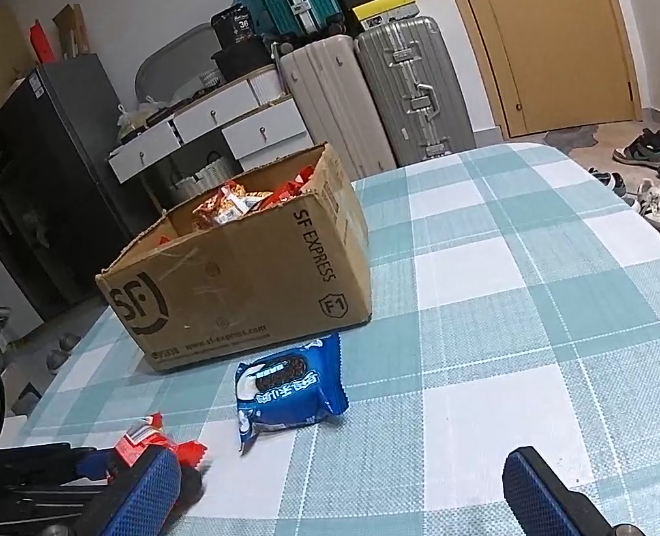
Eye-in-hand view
Guess how far the spot at pixel (551, 171) is from the lens. Report lengths in centimeters. Reply in plain English.
Answer:
The spot at pixel (551, 171) appears at a camera distance of 39 cm.
How far off is the spot at pixel (154, 65) from whoever took this picture, in centimeters? Reply in plain English.
Answer:
The range from the camera to the spot at pixel (154, 65) is 190 cm.
Depth to the spot at pixel (509, 248), please. Report lengths in centimeters. Reply in plain English.
Answer:
The camera sees the spot at pixel (509, 248) at a depth of 29 cm.
How far is the spot at pixel (285, 293) to the spot at pixel (154, 65), in centimeters? Reply in plain English.
Answer:
Taking depth into account, the spot at pixel (285, 293) and the spot at pixel (154, 65) are 223 cm apart.
Let me know the depth of the spot at pixel (464, 361). Report lengths in centimeters. Reply in plain English.
Answer:
The spot at pixel (464, 361) sits 21 cm from the camera.
the camera and the spot at pixel (608, 123) less than 90 cm apart? Answer yes or no.
Answer:
no
